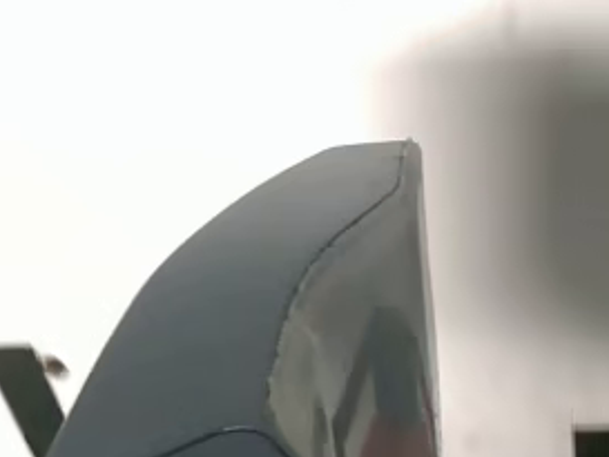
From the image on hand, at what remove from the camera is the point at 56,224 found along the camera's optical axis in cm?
26.6

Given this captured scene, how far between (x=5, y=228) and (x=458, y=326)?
13.8 cm

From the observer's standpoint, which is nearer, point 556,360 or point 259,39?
point 259,39

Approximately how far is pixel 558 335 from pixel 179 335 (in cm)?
18.6

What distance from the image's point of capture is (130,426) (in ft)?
0.260

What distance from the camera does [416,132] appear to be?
226 mm

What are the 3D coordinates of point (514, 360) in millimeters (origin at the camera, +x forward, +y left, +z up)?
(258, -64, -40)

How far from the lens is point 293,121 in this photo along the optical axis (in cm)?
23.2

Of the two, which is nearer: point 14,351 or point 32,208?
point 32,208

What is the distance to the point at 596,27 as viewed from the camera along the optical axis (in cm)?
20.2

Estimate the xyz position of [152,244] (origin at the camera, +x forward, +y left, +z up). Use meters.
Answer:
(0.263, 0.044, -0.005)

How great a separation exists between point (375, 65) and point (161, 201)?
76 mm

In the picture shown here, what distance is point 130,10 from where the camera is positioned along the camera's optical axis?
22.6 cm

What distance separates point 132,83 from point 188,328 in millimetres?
159

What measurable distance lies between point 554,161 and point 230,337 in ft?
0.514

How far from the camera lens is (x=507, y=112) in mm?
218

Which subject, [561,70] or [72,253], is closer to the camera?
[561,70]

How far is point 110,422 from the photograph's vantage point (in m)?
0.080

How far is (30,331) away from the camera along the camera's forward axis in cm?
29.1

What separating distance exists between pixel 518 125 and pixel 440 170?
0.024 metres

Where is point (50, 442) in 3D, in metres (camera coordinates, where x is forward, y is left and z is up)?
(0.318, 0.088, -0.075)

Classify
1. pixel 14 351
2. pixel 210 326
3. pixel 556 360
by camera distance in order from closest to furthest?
pixel 210 326
pixel 556 360
pixel 14 351

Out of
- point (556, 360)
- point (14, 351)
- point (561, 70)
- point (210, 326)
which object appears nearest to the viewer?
point (210, 326)
